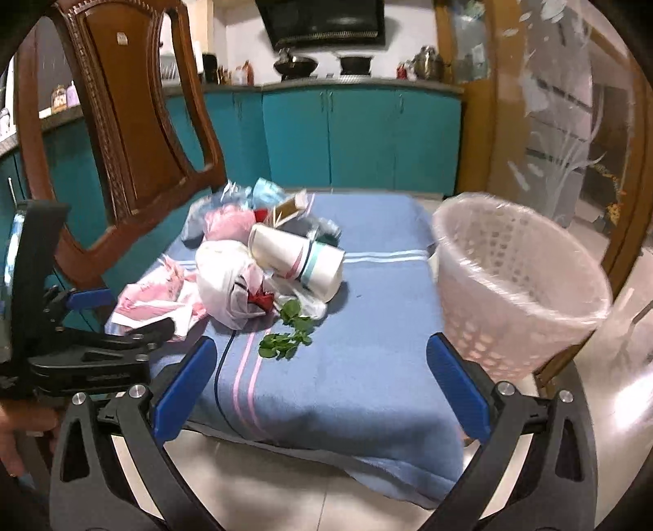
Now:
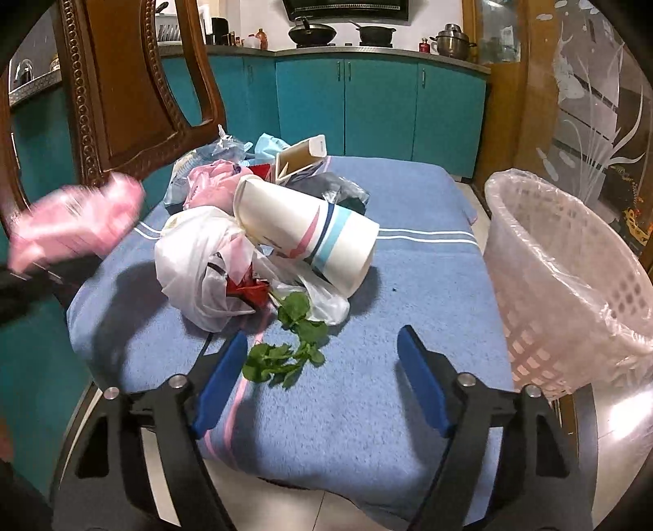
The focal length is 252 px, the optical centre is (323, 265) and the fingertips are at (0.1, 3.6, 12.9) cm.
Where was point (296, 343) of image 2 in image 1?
[292, 332]
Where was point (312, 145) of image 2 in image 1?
[297, 199]
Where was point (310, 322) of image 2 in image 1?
[301, 318]
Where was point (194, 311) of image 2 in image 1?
[225, 314]
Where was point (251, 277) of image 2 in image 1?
[262, 291]
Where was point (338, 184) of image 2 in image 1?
[317, 225]
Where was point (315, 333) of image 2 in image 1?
[305, 324]
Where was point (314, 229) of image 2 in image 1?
[301, 259]
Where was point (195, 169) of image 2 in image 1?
[209, 212]
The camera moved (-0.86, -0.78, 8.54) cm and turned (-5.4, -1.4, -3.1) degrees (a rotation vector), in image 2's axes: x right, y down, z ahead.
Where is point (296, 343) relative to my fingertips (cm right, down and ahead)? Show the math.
In image 1: (292, 332)
Lens distortion: small
With the camera's turn undone = (292, 332) rotated by (5.4, 1.4, 3.1) degrees = (296, 305)
Disparity in y = 305 - 343 = -38 px
Pixels from centre = 305 - 265 = 40 px
Depth = (focal length * move down - pixels from centre * move ahead) / disparity = (252 * (-0.78) - 40 * 8.54) / (-38) = (-196.56 - 341.6) / (-38) = -538.16 / (-38) = 14.2 cm
Right of the camera: about -1.6 cm
Down from the camera: about 4.6 cm
Offset = (right, down, depth) - fingertips = (-1.6, 4.6, 14.2) - (0.1, 3.6, 12.9) = (-1.7, 1.0, 1.3) cm
Between the fingers? maybe
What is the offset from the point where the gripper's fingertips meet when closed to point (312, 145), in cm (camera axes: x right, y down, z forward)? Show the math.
In image 1: (297, 199)
Lens distortion: too large to triangulate
Estimated depth: about 17.0 cm
Right of the camera: about -0.8 cm
Down from the camera: about -8.8 cm
Offset = (right, down, depth) - fingertips = (-0.8, -8.8, 17.0) - (0.1, 3.6, 12.9) = (-0.9, -12.4, 4.1) cm
Between the fingers? no
